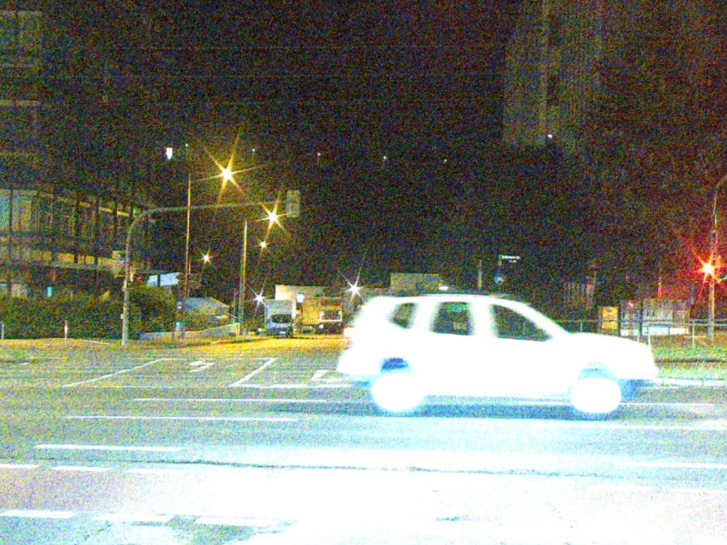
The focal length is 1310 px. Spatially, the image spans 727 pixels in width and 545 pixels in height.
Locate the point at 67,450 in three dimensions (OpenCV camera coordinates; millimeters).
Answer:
(-2989, 1724, 13580)

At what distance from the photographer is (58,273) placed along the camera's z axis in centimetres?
6118

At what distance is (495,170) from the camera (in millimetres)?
59377

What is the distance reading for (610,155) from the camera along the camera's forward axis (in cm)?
5232

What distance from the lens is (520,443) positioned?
14661mm

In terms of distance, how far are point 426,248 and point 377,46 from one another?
5155 cm

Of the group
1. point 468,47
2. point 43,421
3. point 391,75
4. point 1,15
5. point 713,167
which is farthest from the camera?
point 1,15

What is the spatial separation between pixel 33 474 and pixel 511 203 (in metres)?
47.6

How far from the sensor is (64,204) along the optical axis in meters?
64.2

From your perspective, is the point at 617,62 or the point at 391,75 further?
the point at 617,62

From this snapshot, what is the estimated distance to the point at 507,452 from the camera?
1383cm

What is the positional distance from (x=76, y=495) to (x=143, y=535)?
5.98ft

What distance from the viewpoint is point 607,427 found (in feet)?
54.0

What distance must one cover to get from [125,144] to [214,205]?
23.9 m

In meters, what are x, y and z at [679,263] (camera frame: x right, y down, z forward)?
(12.38, -0.35, 50.69)

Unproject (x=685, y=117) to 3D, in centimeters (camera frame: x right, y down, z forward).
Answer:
(1427, -657, 5728)

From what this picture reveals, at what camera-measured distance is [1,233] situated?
59.7 m

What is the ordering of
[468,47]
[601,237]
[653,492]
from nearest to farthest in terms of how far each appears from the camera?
[653,492]
[468,47]
[601,237]

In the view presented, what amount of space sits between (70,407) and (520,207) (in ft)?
132

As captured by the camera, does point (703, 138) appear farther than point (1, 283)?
No

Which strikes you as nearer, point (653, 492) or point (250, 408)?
point (653, 492)

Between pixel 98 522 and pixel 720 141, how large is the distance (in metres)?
46.3

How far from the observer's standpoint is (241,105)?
2806 centimetres
